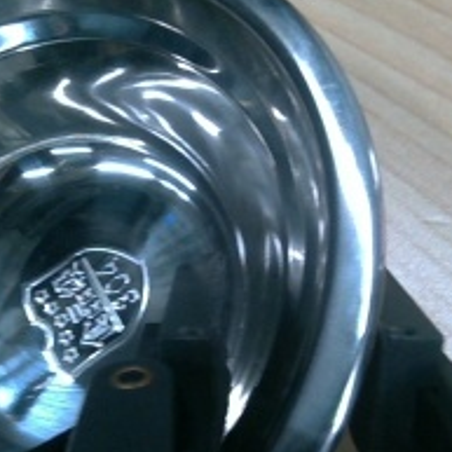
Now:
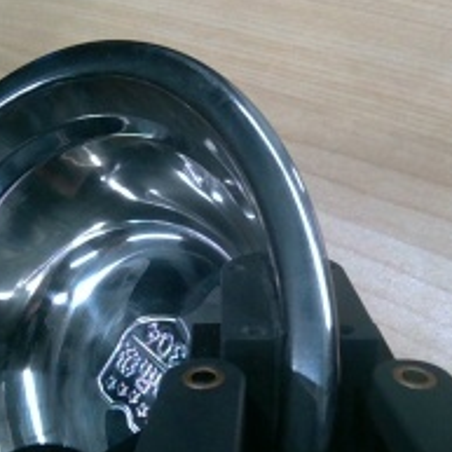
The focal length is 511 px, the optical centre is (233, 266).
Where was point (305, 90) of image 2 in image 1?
out of view
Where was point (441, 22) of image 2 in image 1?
out of view
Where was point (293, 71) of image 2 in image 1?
out of view
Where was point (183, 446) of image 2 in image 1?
on the gripper
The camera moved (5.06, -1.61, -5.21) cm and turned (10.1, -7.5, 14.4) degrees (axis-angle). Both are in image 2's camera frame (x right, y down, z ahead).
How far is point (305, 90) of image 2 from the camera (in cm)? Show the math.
Match in image 1: out of view, so can't triangulate
Estimated depth ≈ 19.1 cm
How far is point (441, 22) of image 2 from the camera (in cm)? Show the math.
Match in image 1: out of view, so can't triangulate
Estimated depth ≈ 17.7 cm
